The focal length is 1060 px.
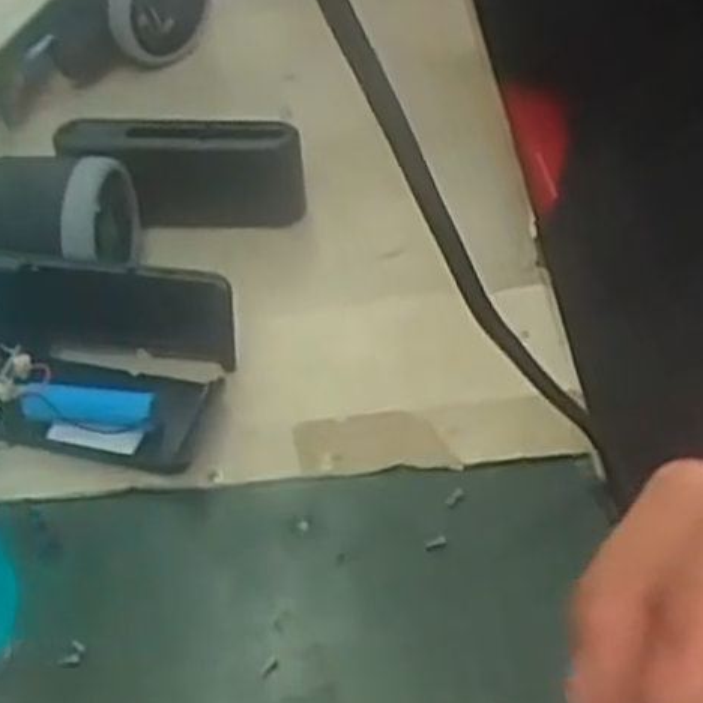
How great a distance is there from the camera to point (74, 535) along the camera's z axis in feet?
1.171

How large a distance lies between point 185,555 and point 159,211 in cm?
16.1

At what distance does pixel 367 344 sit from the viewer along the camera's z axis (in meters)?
0.408

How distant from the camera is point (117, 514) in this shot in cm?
36.2

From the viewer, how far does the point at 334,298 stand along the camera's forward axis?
0.426 metres

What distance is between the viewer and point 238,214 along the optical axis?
1.468 ft

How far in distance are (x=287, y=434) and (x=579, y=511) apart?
0.335 feet

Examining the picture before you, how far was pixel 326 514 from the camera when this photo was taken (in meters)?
0.357

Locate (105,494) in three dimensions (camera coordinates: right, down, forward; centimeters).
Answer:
(-8.6, 5.0, 36.7)

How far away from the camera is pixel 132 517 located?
1.184ft

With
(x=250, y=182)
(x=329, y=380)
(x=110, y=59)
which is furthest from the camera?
(x=110, y=59)

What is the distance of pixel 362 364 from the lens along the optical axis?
40.0cm

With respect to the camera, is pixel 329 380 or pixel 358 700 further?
pixel 329 380

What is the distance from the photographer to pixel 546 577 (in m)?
0.334

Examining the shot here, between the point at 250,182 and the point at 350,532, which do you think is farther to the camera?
the point at 250,182

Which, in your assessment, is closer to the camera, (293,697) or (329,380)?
(293,697)

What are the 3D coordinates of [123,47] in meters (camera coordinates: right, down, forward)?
(-0.115, -0.154, 0.530)

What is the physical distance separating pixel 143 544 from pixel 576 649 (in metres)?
0.184

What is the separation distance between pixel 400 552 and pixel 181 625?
0.074m

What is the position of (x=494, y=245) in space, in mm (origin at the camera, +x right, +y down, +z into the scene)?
(57, -42, 428)

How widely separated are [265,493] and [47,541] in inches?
2.98

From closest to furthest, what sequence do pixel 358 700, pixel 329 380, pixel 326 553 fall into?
pixel 358 700 < pixel 326 553 < pixel 329 380

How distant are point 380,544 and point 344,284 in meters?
0.123
